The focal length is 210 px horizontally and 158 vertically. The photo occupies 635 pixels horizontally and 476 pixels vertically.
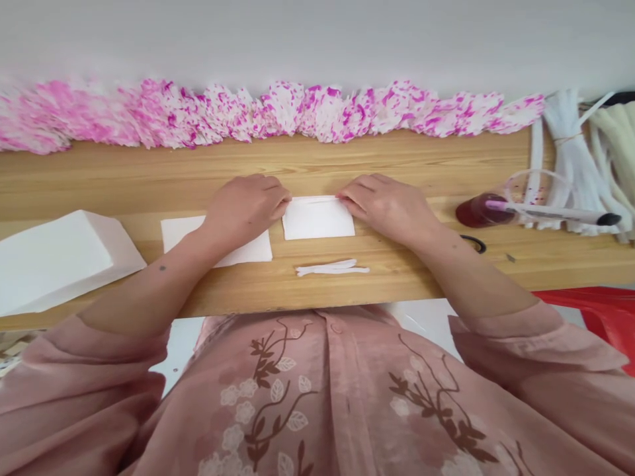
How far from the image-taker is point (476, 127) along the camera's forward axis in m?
0.341

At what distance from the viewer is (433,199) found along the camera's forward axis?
0.324 metres

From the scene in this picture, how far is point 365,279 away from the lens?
11.01 inches

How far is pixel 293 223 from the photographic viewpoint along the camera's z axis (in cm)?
27.9

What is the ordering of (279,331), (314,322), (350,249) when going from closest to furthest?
(279,331), (314,322), (350,249)

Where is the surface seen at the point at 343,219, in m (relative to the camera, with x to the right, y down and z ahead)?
(0.034, -0.033, 0.288)

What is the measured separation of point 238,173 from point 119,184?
0.567ft

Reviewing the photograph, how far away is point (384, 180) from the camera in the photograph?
253 millimetres

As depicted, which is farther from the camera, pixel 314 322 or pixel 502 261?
pixel 502 261

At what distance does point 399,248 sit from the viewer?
0.966 feet

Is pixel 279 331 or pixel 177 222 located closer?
pixel 279 331

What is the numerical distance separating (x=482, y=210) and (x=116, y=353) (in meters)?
0.462

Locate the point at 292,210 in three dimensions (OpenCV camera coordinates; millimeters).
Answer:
(-36, -50, 282)

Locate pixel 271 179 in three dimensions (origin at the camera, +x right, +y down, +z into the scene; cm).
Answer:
(-5.5, -9.1, 23.9)

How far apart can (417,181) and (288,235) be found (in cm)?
21.9

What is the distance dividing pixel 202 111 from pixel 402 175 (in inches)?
11.92

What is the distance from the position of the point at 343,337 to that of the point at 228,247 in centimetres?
16.9

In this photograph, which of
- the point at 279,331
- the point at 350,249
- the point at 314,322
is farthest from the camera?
the point at 350,249

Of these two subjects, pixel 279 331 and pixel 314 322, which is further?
pixel 314 322

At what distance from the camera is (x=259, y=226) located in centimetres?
22.8

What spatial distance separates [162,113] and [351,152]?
0.850 feet

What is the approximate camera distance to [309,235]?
0.280 m

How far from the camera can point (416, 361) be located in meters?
0.199
